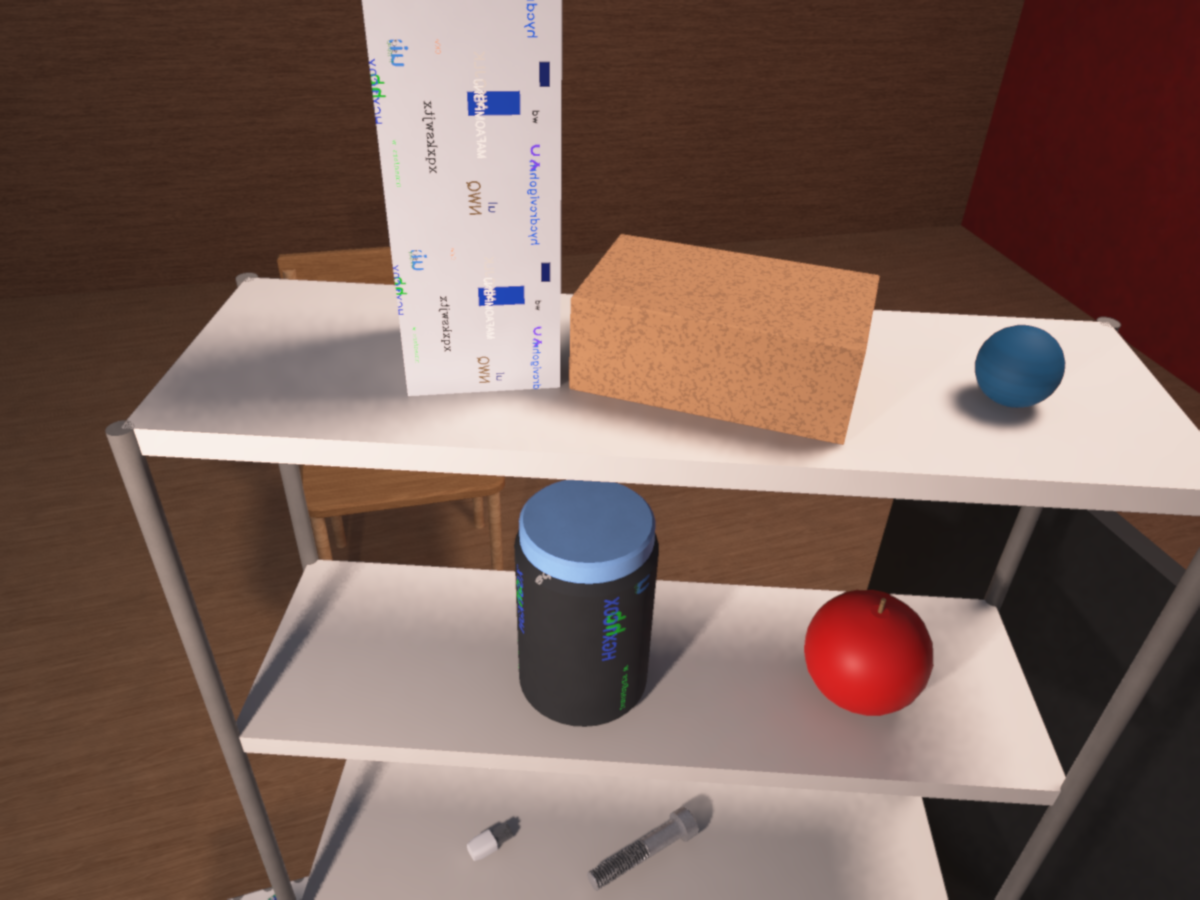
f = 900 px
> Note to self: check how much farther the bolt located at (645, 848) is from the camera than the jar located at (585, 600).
Depth difference is 9.1in.
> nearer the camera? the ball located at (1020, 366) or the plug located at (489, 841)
The ball is nearer.
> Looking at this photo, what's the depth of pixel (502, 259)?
15.6in from the camera.
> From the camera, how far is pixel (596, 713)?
21.2in, roughly.
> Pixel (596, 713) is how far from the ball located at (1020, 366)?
Roughly 12.0in.
